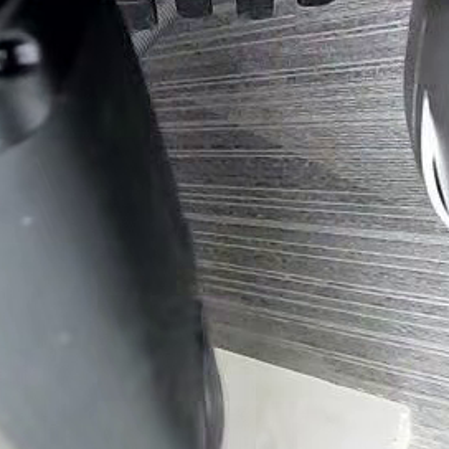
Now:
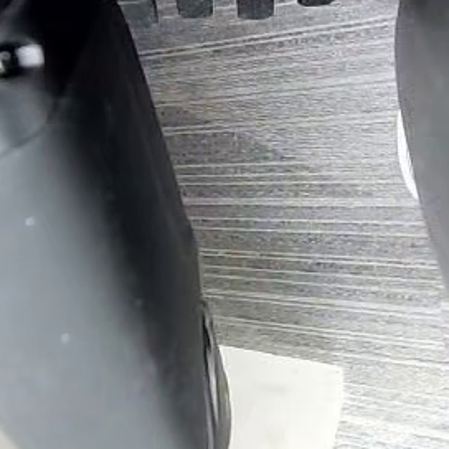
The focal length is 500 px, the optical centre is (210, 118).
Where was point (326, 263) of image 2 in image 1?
[397, 299]
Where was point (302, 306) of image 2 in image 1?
[371, 340]
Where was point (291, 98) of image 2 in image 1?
[367, 128]
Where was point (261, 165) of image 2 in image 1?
[333, 193]
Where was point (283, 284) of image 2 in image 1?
[351, 316]
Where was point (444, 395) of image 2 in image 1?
out of view
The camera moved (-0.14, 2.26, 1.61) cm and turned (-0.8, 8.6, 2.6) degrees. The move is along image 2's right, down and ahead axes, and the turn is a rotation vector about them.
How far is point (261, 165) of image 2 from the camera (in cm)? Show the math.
Same point in image 1: (333, 193)
Lens distortion: small
Without the rotation = (333, 193) rotated by (0.8, -8.6, -2.6) degrees = (259, 180)
Shift in y = 180 - 165 = 15 px
Pixels from centre = 180 - 118 = 62 px
Depth = (focal length * move down - pixels from centre * move ahead) / shift = (500 * 2.26 - 62 * 1.61) / 15 = (1130 - 99.82) / 15 = 1030.18 / 15 = 68.7 cm
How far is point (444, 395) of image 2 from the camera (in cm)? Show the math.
Same point in image 1: out of view, so can't triangulate
Depth: about 65.9 cm
